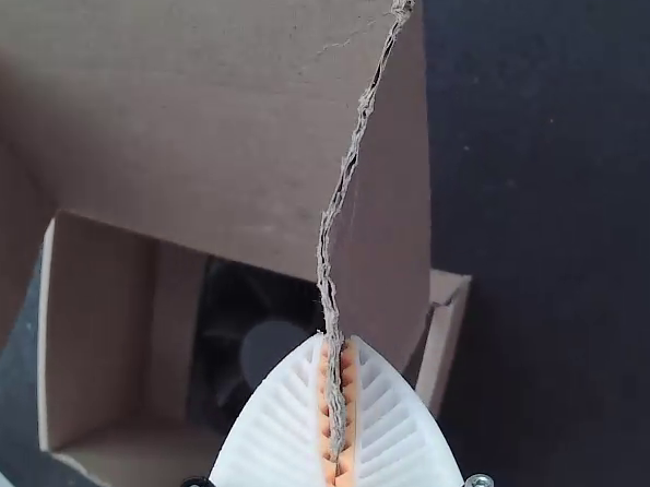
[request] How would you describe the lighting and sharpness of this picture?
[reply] Dim and slightly soft
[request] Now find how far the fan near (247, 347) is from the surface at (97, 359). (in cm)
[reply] 8.2
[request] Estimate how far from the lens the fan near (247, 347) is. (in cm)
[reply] 27.8
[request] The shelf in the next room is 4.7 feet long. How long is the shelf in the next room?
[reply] 4.7 feet
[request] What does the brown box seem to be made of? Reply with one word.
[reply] Cardboard
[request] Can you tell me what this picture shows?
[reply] A white gripper with orange inner pads holds the torn edge of a brown flap above an open box with a black fan inside, on a dark surface.
